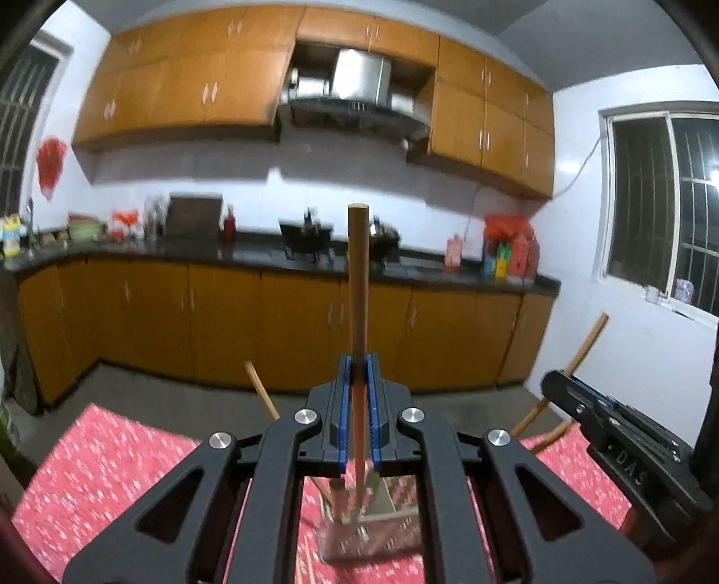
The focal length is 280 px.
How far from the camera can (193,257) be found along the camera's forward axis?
3.847 ft

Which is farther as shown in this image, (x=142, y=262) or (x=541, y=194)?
(x=541, y=194)

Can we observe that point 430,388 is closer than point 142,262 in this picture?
No

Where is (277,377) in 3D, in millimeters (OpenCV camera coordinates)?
(-441, 466, 1418)

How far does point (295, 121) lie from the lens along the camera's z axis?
59.20 inches

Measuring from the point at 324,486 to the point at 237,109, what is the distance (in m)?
1.67

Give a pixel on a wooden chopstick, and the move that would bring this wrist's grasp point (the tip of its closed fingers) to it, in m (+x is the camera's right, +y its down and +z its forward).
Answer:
(358, 288), offset (0.000, -0.036, -0.033)

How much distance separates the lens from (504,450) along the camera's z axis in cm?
6.0

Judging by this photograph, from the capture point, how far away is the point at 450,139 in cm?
146.2

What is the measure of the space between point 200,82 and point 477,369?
2.52 metres

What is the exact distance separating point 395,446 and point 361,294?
53 millimetres

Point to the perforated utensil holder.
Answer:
(373, 535)

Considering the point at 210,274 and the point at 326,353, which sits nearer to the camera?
the point at 210,274

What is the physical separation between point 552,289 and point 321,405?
214.8 centimetres

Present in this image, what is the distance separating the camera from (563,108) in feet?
4.59

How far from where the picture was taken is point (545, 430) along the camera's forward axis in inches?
51.47

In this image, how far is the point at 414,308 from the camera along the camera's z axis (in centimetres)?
146.2

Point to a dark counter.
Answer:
(252,252)

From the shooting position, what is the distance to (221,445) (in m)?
0.06

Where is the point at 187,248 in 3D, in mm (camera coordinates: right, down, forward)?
(-938, -237, 1297)
